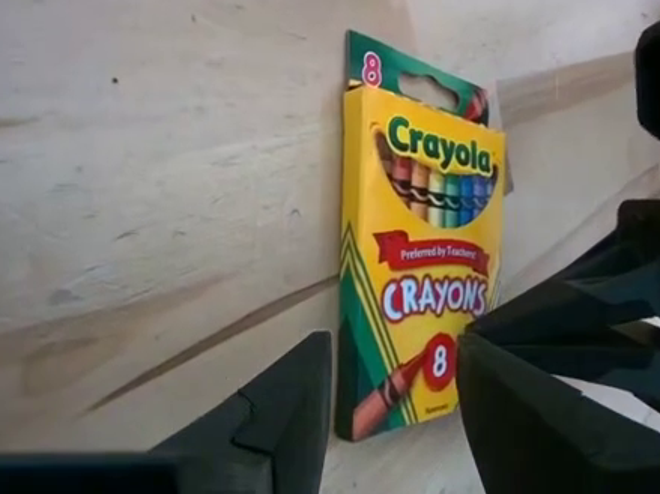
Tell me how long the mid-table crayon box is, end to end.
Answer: 0.115 metres
